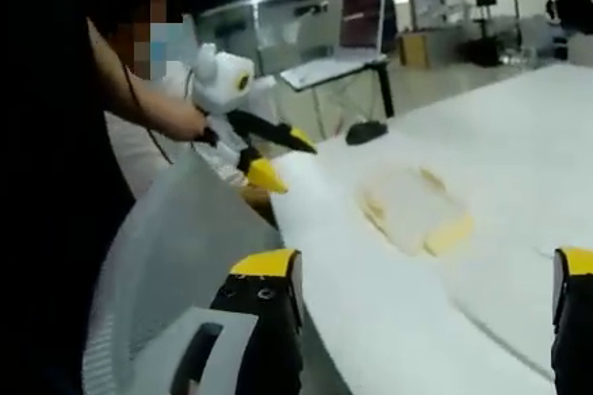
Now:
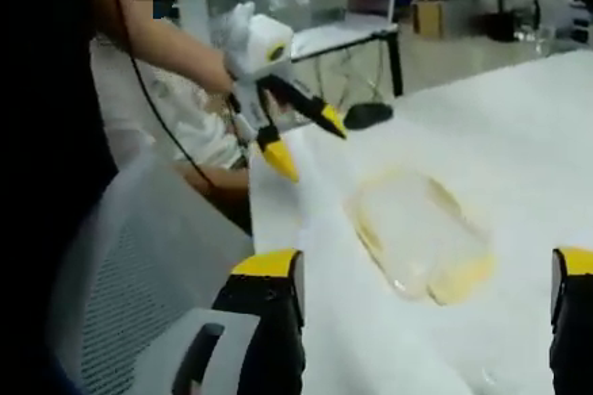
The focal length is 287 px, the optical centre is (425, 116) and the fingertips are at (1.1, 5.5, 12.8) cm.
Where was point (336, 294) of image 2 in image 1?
[352, 275]
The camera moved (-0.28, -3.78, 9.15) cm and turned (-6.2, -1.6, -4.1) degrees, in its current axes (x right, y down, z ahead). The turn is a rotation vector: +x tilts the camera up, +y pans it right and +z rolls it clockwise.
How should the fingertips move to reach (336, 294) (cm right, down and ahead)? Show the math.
Match in image 1: (352, 275)
Lens distortion: too large to triangulate
Depth ~ 22.2 cm
Right of the camera ~ -8.4 cm
Down from the camera ~ 16.6 cm
From the fingertips = (right, down, depth) - fingertips = (-8.4, 16.6, 22.2) - (1.1, 5.5, 12.8) = (-9.5, 11.1, 9.4) cm
Would the fingertips close on that exact spot? no
